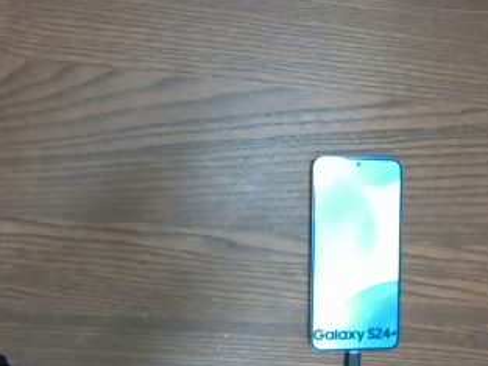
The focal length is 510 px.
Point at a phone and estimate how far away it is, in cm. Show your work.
Position in the image: (357, 183)
Edge pixels: (354, 350), (357, 158)
Span in pixels = √((357 − 354)² + (350 − 158)²) = 192 px
True span ≈ 15.7 cm
Depth = focal length × true span ÷ span in pixels = 510 × 15.7 ÷ 192 = 41.7 cm
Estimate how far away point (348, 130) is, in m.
0.422
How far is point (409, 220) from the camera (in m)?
0.430
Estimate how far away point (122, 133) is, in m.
0.396
